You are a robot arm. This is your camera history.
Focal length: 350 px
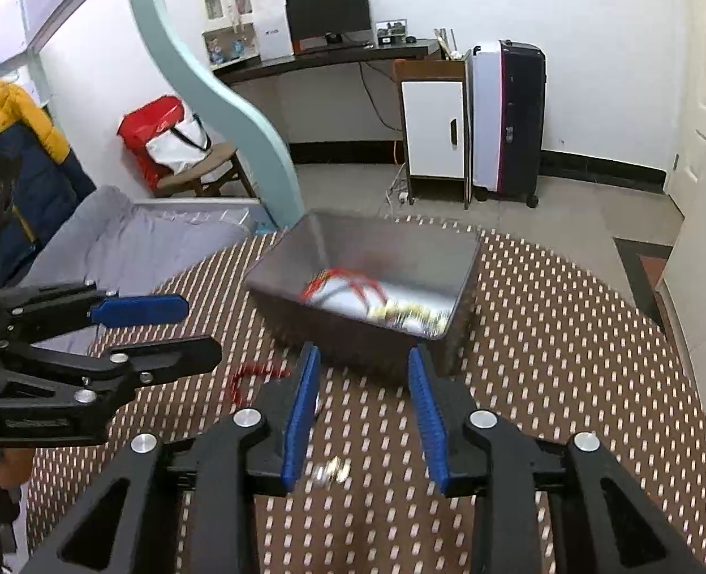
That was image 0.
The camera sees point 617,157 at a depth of 1591 millimeters.
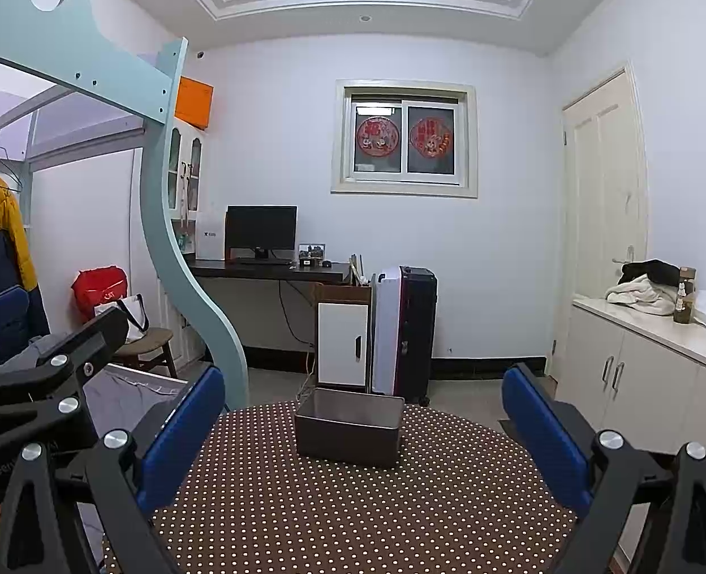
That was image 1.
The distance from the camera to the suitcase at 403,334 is 1889 millimeters.
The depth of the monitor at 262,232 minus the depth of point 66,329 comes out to 930 millimeters.
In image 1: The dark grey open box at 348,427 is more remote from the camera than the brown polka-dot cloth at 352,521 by 102 millimeters.
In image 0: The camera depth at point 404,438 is 199 millimeters.
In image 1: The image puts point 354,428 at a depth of 428 millimeters.
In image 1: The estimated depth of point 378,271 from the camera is 2381 millimeters.
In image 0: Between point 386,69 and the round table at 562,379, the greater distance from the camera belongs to point 386,69.
